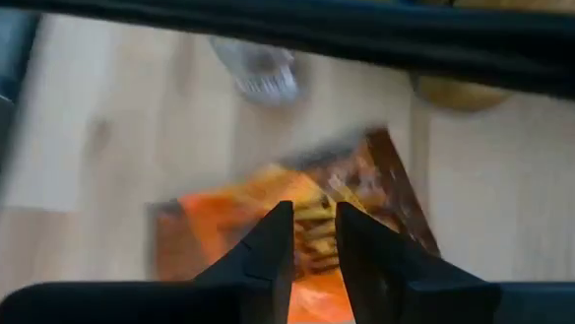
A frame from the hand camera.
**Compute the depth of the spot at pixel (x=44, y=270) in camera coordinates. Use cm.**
That's 17.2 centimetres.

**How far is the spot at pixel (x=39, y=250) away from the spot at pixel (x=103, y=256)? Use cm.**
approx 4.1 centimetres

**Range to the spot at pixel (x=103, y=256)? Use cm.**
About 16.8 centimetres.

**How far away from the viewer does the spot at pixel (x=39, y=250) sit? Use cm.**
17.5 centimetres from the camera.

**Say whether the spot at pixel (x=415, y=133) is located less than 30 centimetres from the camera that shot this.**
yes

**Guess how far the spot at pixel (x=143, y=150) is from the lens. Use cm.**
That's 17.7 centimetres.

